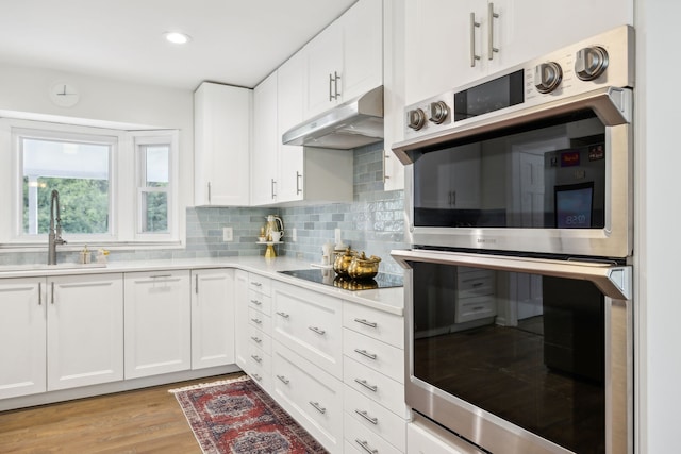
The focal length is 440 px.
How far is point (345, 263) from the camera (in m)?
2.385
